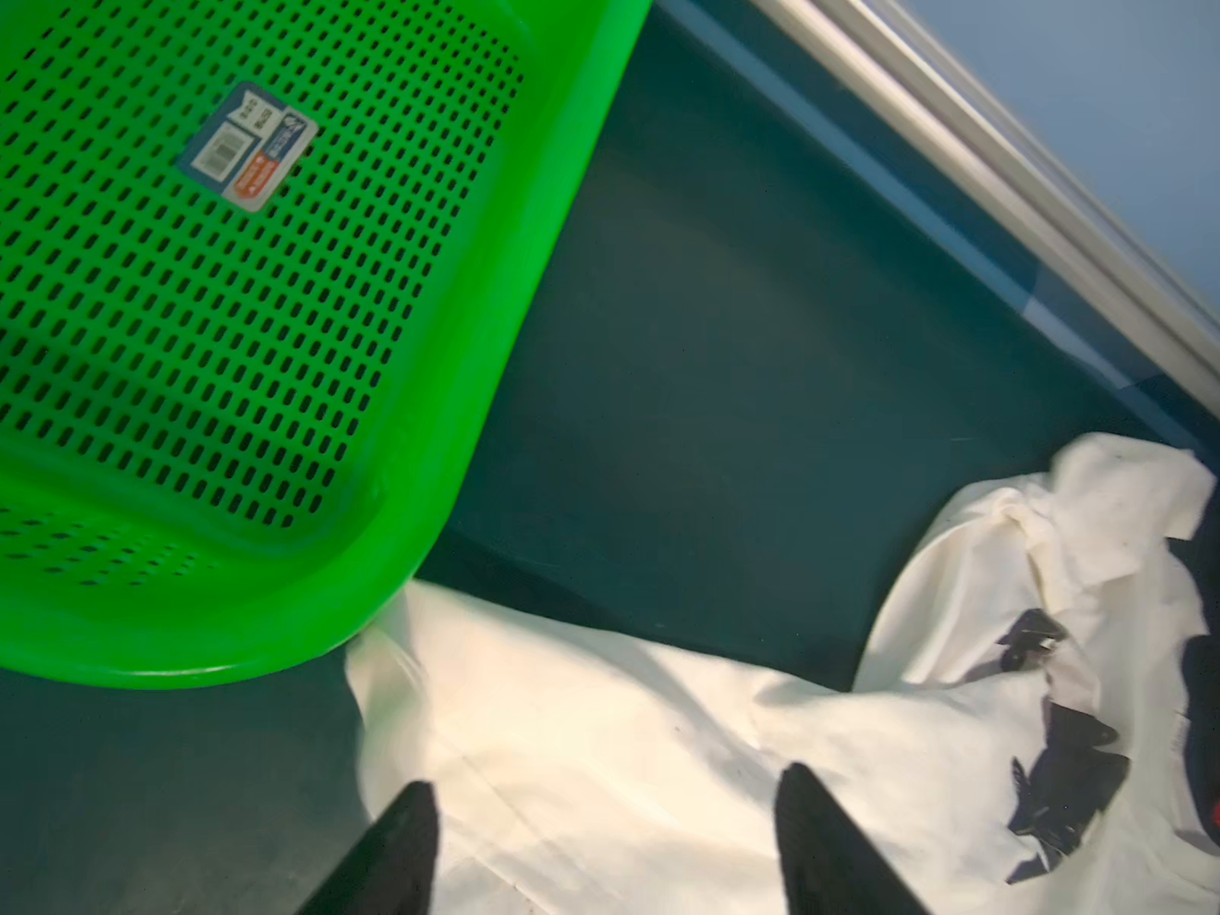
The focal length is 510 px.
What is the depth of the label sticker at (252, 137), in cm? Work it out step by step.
Real size ~ 5.2 cm
Edges: (214, 191), (280, 100)
Apparent size = sqrt((280 - 214)**2 + (191 - 100)**2) = 112 px
Distance from the camera = focal length * real size / apparent size = 510 * 5.2 / 112 = 23.7 cm
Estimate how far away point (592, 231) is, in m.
0.29
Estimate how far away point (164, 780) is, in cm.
18.7
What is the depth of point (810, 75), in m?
0.34
